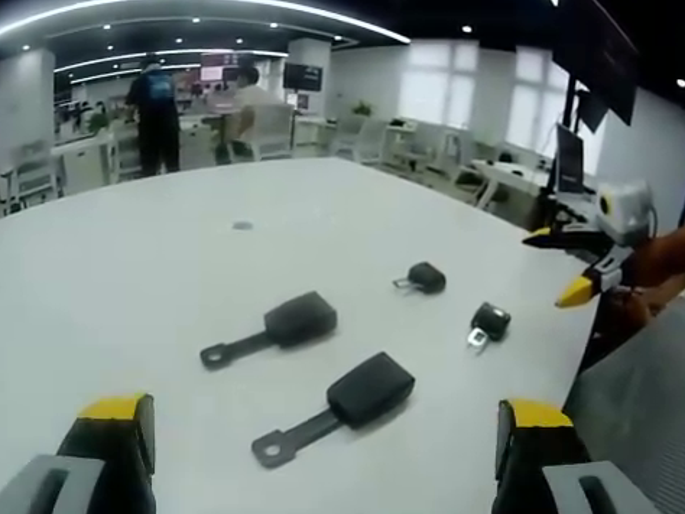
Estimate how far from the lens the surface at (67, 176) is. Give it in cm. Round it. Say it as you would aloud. one hundred eighty-one centimetres
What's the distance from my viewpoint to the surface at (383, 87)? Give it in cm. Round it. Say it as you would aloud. five hundred thirty centimetres
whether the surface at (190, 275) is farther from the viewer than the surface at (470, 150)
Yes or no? no
